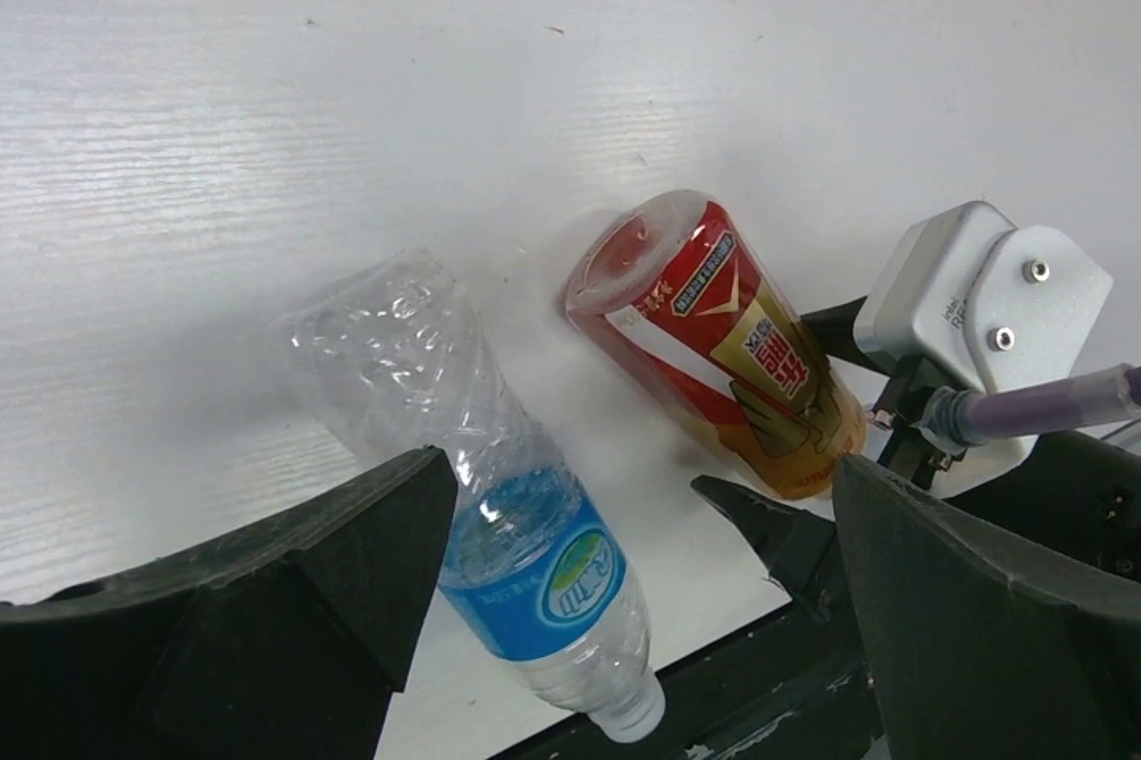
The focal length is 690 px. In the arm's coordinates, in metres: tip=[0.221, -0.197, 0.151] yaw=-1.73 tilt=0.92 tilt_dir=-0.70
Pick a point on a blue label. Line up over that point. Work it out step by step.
Blue label: at (528, 613)
Spot straight below the gripper: (474, 398)
Offset right in the picture ≈ 0.003 m
Offset up in the picture ≈ -0.066 m
Picture right, in the arm's axes = (cos(yaw), sin(yaw)) = (cos(-1.73), sin(-1.73)) = (-0.159, -0.987)
Picture up, in the arm's axes = (-sin(yaw), cos(yaw)) = (0.987, -0.159)
Move = offset right × picture right + offset up × picture up = 0.003 × (-0.159, -0.987) + (-0.066) × (0.987, -0.159) = (-0.066, 0.008) m
Target = tip + move = (0.221, -0.197) + (-0.066, 0.008) = (0.155, -0.189) m
Length of the move = √((-0.066)² + 0.008²) = 0.066 m
Already lined up (within 0.02 m)? 0.066 ≥ 0.02, so no
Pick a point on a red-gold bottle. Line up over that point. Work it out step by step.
Red-gold bottle: at (674, 301)
Spot straight below the gripper: (474, 398)
Offset right in the picture ≈ 0.063 m
Offset up in the picture ≈ 0.033 m
Picture right, in the arm's axes = (cos(yaw), sin(yaw)) = (cos(-1.73), sin(-1.73)) = (-0.159, -0.987)
Picture up, in the arm's axes = (-sin(yaw), cos(yaw)) = (0.987, -0.159)
Move = offset right × picture right + offset up × picture up = 0.063 × (-0.159, -0.987) + 0.033 × (0.987, -0.159) = (0.023, -0.067) m
Target = tip + move = (0.221, -0.197) + (0.023, -0.067) = (0.244, -0.264) m
Length of the move = √(0.023² + (-0.067)²) = 0.071 m
Already lined up (within 0.02 m)? 0.071 ≥ 0.02, so no
